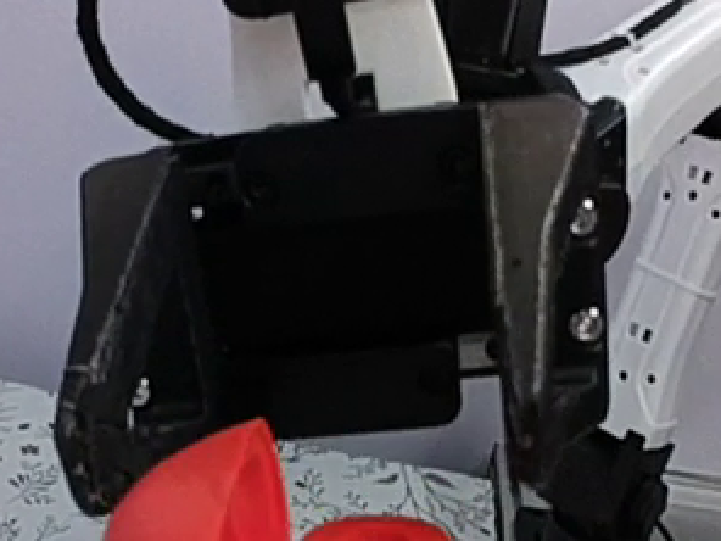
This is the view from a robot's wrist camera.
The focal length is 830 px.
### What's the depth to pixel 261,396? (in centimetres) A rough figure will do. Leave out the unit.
18

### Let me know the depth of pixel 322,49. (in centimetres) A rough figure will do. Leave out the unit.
17

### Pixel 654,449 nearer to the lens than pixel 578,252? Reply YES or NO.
NO

